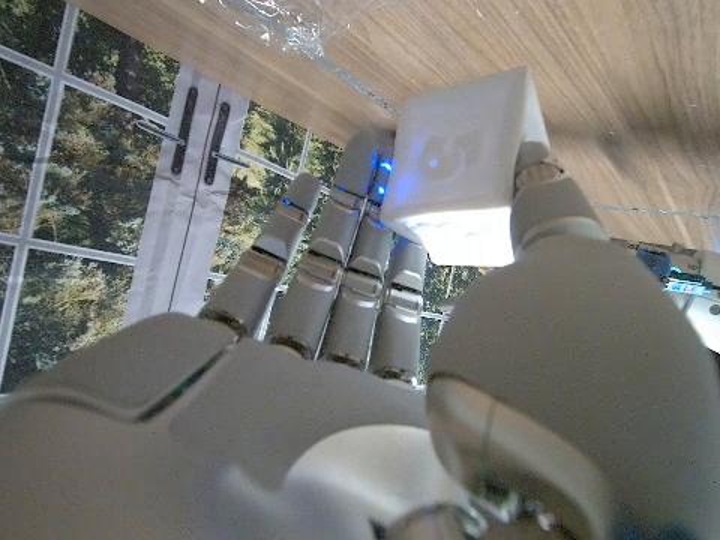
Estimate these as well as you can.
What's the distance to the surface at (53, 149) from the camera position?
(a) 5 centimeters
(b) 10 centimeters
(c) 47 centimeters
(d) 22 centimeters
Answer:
(c) 47 centimeters
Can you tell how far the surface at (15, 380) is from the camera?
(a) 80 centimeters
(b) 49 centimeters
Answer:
(b) 49 centimeters
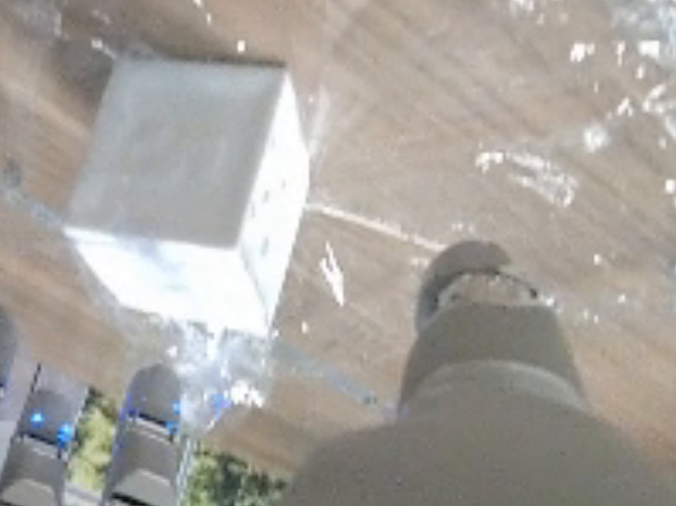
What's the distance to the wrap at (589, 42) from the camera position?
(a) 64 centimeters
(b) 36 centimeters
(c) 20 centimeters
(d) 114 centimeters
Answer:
(c) 20 centimeters
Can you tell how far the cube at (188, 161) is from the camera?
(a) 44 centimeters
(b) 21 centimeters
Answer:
(b) 21 centimeters
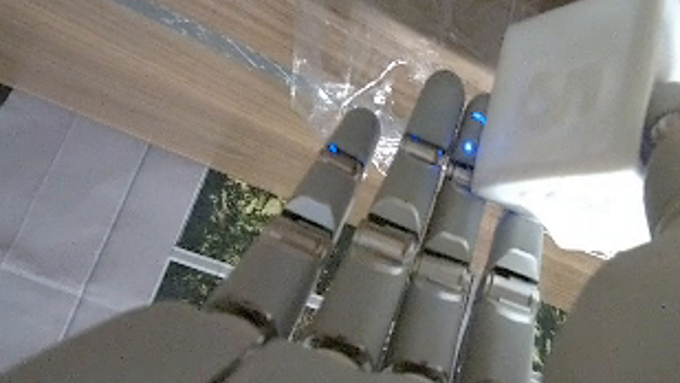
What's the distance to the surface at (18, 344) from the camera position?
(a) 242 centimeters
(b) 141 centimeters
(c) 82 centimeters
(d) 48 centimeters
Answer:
(d) 48 centimeters
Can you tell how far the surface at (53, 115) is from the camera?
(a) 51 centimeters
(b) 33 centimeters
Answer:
(a) 51 centimeters
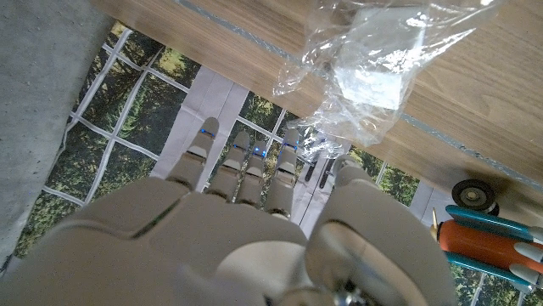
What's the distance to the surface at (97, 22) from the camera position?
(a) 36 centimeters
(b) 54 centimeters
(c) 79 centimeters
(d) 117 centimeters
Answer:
(b) 54 centimeters
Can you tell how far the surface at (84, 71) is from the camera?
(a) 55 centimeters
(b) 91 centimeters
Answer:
(a) 55 centimeters
